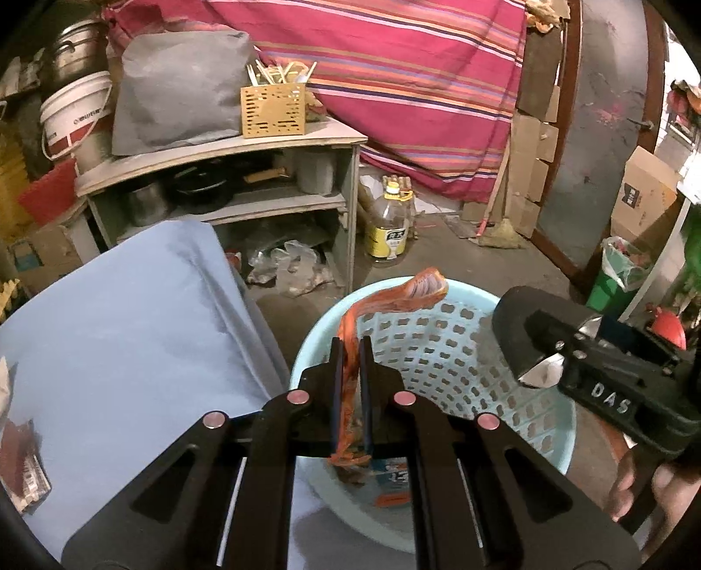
**I'm wondering how far the spot at x=341, y=509 is from the orange wrapper @ x=394, y=298.
A: 124 mm
B: 253 mm
C: 61 mm
D: 30 mm**
A

**The orange wrapper @ x=394, y=298 closer than the wooden shelf @ x=219, y=149?
A: Yes
B: No**
A

**what depth is the spot at x=228, y=138 at
A: 1000 mm
B: 556 mm**
B

**How far into the scene is the spot at x=194, y=144, counting from the camera?
A: 2310 mm
B: 1108 mm
C: 4816 mm
D: 532 mm**
D

**closer one? the spot at x=412, y=71 / the spot at x=341, y=509
A: the spot at x=341, y=509
B: the spot at x=412, y=71**
A

